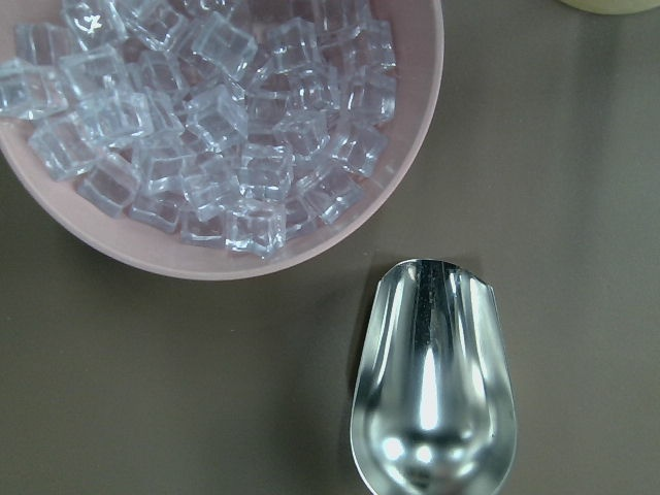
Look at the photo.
How far away from the viewer does the spot at (x=371, y=46) sit? Measure in cm. Roughly is fine. Number only. 25
Which is closer to where the photo was taken from, the spot at (x=471, y=293) or the spot at (x=35, y=42)? spot at (x=35, y=42)
please estimate depth for the spot at (x=570, y=458)
Measure in cm. Roughly is fine. Number only. 32
I need to know which is nearer the camera, the spot at (x=189, y=337) or the spot at (x=257, y=211). spot at (x=257, y=211)
What depth does the camera see the spot at (x=95, y=386) at? Measure in cm. Roughly is fine. Number only. 31
